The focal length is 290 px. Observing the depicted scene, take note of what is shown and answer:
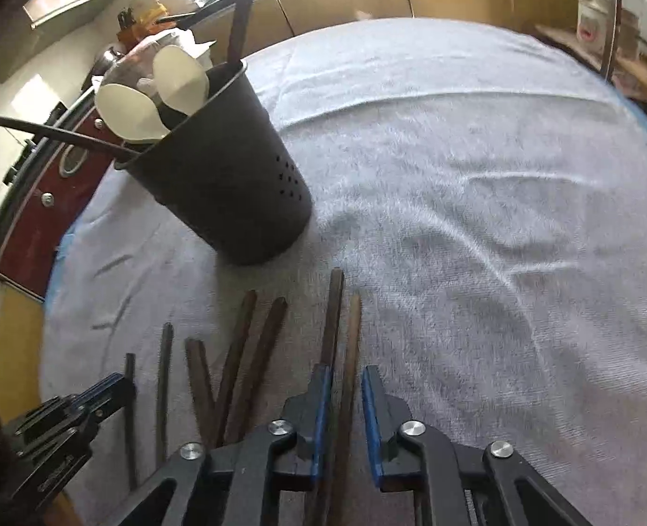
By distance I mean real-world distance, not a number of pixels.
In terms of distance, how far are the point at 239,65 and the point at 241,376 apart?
6.29 inches

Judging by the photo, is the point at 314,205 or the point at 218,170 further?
the point at 314,205

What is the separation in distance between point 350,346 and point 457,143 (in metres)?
0.15

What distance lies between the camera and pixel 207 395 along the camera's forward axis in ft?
0.46

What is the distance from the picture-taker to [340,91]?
0.827ft

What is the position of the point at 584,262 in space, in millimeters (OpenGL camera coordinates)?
(139, 6, -108)

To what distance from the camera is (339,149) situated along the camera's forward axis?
20.3cm

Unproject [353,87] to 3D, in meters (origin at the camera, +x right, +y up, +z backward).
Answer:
(0.026, 0.177, -0.250)

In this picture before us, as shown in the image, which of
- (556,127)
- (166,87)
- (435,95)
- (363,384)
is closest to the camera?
(363,384)

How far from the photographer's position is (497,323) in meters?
0.11

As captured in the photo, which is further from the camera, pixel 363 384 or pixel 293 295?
pixel 293 295

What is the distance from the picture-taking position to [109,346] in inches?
7.63

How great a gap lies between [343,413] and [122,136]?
0.18 m

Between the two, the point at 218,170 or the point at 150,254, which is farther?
the point at 150,254

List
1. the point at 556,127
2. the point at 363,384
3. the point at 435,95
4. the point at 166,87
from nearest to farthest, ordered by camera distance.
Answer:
the point at 363,384 < the point at 166,87 < the point at 556,127 < the point at 435,95

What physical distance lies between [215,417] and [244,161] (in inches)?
5.16

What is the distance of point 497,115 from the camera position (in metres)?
0.18

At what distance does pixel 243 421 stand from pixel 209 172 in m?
0.12

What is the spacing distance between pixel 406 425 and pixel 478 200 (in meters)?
0.13

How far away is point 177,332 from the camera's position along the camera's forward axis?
17.1 cm

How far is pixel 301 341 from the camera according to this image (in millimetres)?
140

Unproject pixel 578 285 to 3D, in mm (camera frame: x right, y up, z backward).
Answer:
(129, -7, -104)

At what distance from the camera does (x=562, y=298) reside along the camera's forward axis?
105mm
